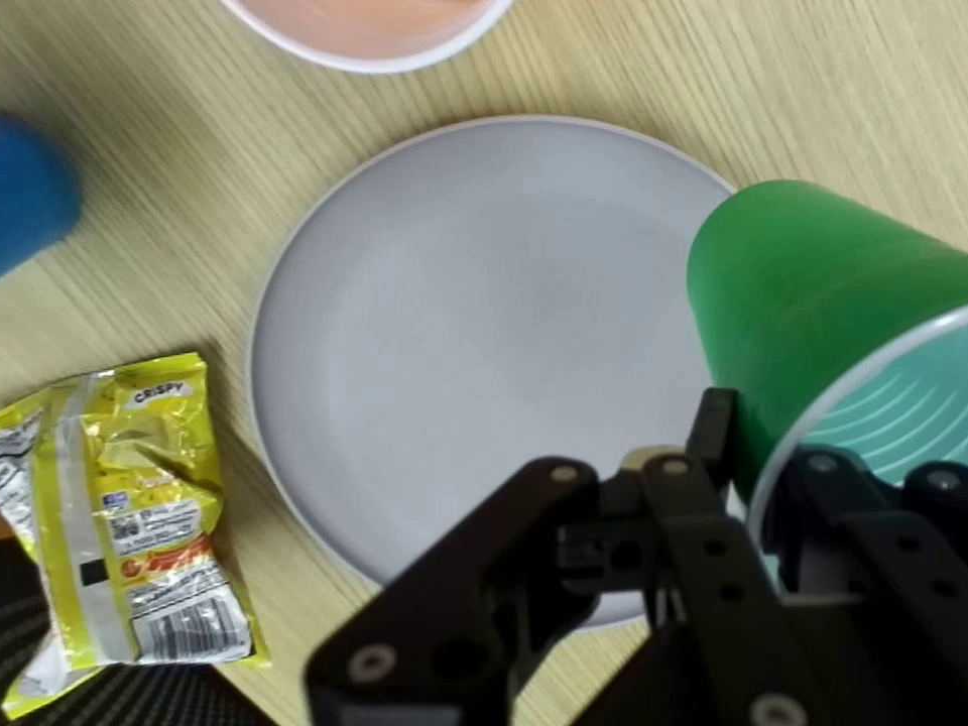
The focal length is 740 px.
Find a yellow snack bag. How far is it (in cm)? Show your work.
Location: (92, 462)
Edges: (68, 379), (129, 663)
Size in pixels = √((129 - 68)² + (663 - 379)²) = 290 px
True size ≈ 12.9 cm
Depth = focal length × true size / size in pixels = 740 × 12.9 / 290 = 32.9 cm
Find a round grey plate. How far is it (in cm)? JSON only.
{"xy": [478, 344], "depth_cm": 33.9}
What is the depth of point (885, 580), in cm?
9.2
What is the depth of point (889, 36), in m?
0.29
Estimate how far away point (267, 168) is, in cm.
31.2
